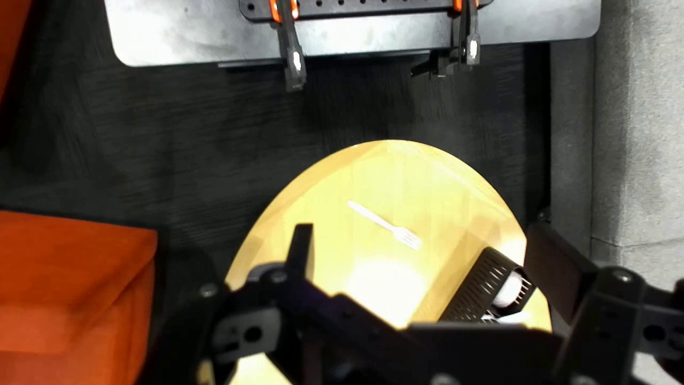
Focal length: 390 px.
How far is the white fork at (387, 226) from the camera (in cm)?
76.1
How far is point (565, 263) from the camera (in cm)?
13.1
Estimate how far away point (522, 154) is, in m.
1.31
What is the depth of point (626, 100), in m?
0.88
